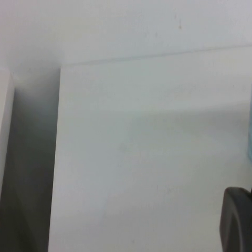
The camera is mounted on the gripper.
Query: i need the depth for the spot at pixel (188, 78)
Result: 0.525m
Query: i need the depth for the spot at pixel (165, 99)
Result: 0.476m
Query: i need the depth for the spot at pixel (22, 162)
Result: 0.681m
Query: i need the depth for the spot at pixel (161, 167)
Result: 0.362m
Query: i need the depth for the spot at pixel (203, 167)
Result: 0.358m
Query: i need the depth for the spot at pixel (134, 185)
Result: 0.342m
